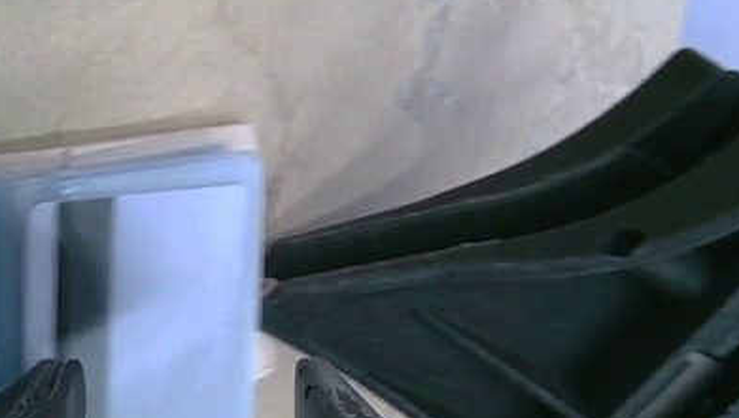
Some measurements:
- Looking at this photo, is the spot at pixel (558, 299) farther from the camera than the spot at pixel (276, 383)?
- No
- how far is it the spot at pixel (558, 299) to the spot at pixel (380, 292)
Roughly is fine.
- 4 cm
- Is the camera more than 30 cm away from the spot at pixel (611, 65)?
- Yes
- Which has the larger depth value, the spot at pixel (579, 277) or the spot at pixel (84, 95)?
- The spot at pixel (579, 277)
- Of the spot at pixel (380, 292) and the spot at pixel (76, 70), which has the smaller depth?
- The spot at pixel (76, 70)
